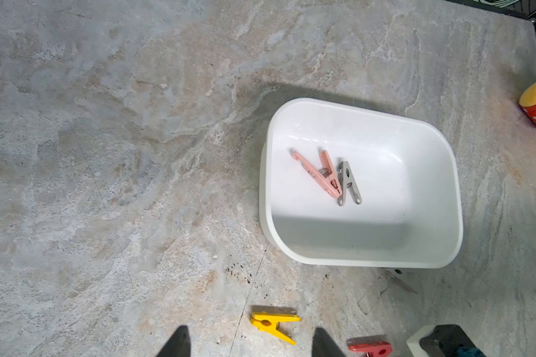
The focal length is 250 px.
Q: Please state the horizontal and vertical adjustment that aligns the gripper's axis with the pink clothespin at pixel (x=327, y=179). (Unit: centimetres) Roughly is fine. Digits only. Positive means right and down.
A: 10, 4
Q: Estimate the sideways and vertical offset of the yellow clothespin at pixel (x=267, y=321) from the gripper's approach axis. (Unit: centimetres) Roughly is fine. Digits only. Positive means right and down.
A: 2, 16
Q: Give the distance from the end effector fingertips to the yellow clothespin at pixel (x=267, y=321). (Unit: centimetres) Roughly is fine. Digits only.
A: 21
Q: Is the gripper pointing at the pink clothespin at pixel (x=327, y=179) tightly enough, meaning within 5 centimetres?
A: no
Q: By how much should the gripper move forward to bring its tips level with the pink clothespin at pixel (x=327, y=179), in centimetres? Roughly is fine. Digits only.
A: 23
